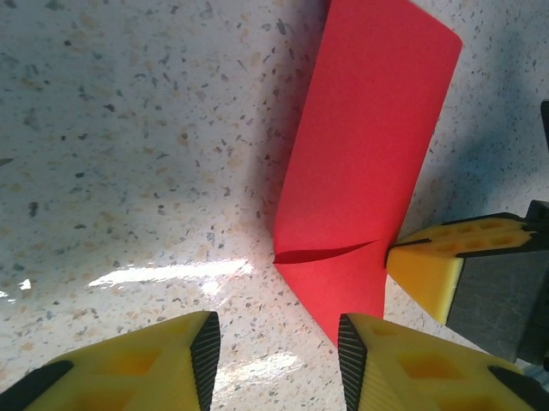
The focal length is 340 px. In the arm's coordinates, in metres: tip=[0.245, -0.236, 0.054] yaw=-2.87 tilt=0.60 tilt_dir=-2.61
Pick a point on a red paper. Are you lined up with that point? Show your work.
Red paper: at (369, 128)
Where the gripper would land if lowered straight down: (215, 262)
Error right in the image ≈ 0.072 m
Error up in the image ≈ 0.047 m
Image right, in the arm's axes = (cos(yaw), sin(yaw)) = (cos(-2.87), sin(-2.87)) = (-0.963, -0.268)
Image up, in the arm's axes = (-sin(yaw), cos(yaw)) = (0.268, -0.963)
Move = error right * image right + error up * image up = 0.072 * (-0.963, -0.268) + 0.047 * (0.268, -0.963) = (-0.057, -0.065) m
Goal = tip + move = (0.245, -0.236) + (-0.057, -0.065) = (0.188, -0.301) m
Length of the move = sqrt((-0.057)^2 + (-0.065)^2) = 0.086 m
Lined up (within 0.02 m)? 0.086 >= 0.02, so no
